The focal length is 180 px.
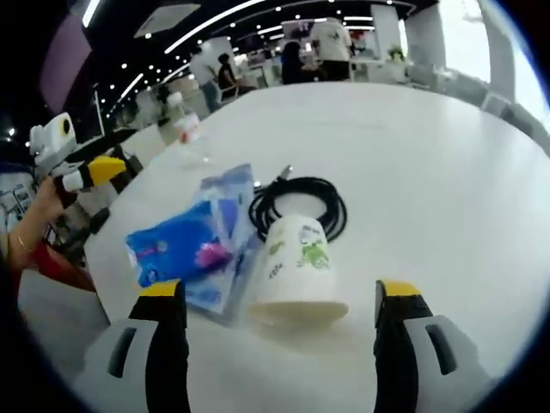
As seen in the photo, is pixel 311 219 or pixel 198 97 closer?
pixel 311 219

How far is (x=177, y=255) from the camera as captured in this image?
17.5 cm

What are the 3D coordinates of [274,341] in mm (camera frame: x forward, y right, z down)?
(124, -3, 118)

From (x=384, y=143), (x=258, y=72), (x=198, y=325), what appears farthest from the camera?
(x=258, y=72)

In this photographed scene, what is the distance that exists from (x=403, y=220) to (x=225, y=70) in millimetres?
3257

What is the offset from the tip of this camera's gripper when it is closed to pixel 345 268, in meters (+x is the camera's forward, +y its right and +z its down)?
(0.031, 0.052, 0.006)

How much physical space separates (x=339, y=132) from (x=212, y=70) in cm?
340.1

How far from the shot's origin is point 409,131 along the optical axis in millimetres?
305

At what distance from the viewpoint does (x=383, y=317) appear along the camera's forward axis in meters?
0.064

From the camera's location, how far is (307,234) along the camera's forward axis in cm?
13.5

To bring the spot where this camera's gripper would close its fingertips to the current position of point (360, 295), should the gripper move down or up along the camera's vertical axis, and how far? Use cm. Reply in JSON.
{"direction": "down", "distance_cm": 2.7}

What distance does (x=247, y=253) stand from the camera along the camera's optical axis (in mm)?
187

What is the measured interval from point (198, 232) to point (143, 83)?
18.556 feet

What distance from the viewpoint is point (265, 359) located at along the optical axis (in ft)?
0.368

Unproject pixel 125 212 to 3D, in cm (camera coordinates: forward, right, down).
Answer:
(34.2, -38.8, 2.4)

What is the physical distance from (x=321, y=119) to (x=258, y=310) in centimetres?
43.6

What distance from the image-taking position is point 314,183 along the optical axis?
0.230 m

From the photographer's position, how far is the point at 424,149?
25.2cm

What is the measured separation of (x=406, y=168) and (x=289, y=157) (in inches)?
7.95

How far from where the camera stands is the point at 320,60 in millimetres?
1884

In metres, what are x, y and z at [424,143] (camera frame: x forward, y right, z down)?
(0.265, 0.296, -0.121)

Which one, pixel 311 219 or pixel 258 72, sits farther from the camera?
pixel 258 72

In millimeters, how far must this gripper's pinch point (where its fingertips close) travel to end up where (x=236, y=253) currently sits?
82

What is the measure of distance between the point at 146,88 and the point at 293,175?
5484 mm

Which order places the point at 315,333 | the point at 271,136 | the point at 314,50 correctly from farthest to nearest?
the point at 314,50, the point at 271,136, the point at 315,333

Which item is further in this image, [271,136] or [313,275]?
[271,136]

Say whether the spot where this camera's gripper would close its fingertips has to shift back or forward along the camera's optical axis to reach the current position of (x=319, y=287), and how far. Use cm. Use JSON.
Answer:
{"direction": "back", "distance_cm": 3.2}
